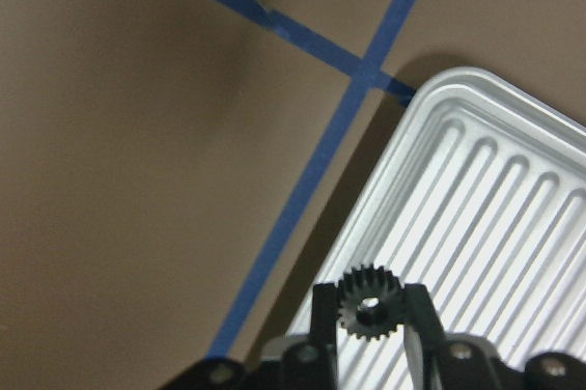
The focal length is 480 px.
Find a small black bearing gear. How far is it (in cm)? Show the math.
Pixel: (371, 309)
Opposite edges: (368, 266), (374, 337)
Size in pixels = √((374 - 368)² + (337 - 266)²) = 71 px
Real size ≈ 2.1 cm
Depth = focal length × real size / size in pixels = 480 × 2.1 / 71 = 14.2 cm
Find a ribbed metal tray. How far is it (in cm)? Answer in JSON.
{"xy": [496, 203], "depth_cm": 25.0}
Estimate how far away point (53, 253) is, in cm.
22.9
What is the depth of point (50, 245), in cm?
22.8
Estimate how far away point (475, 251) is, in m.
0.254
